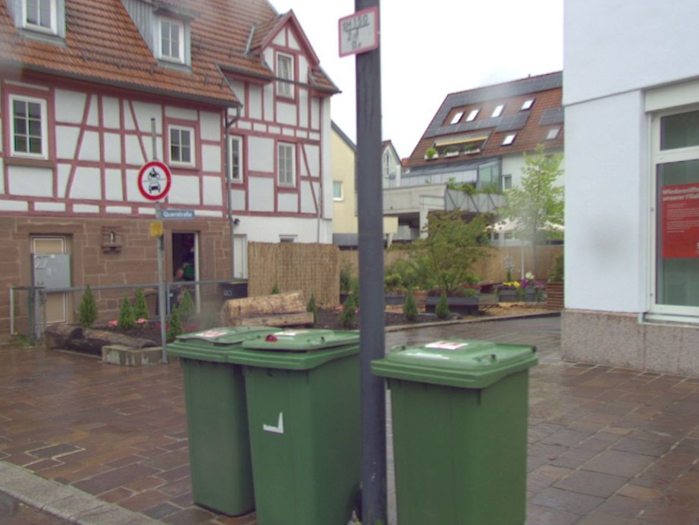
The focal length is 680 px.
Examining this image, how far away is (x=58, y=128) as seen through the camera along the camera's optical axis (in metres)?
14.1

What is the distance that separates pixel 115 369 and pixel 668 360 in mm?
7249

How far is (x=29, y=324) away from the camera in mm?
12328

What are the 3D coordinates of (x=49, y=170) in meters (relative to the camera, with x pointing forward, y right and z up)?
(13.92, -6.43, 1.93)

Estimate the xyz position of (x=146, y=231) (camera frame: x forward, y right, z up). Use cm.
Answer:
(1571, -485, 72)

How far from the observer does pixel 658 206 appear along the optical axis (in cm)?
855

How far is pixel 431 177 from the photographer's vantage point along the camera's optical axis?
4663 centimetres

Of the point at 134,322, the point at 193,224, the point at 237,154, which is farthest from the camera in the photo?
the point at 237,154

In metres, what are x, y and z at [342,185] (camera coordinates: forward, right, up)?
(36.75, -0.50, 4.05)

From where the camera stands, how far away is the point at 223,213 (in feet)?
57.5

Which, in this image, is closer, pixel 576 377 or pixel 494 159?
pixel 576 377

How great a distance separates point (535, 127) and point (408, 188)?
34.1 ft

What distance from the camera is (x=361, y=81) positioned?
3.36 m

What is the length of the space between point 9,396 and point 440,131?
43038 mm

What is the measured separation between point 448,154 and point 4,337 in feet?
129

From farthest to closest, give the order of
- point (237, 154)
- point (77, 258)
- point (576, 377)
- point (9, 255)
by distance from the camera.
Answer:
point (237, 154) → point (77, 258) → point (9, 255) → point (576, 377)

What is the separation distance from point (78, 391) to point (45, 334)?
2.61m

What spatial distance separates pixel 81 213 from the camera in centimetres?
1447

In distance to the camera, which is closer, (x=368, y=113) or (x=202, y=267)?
(x=368, y=113)

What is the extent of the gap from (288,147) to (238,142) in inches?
83.2

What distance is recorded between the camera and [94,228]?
48.1ft

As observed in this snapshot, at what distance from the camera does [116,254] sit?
49.5 ft
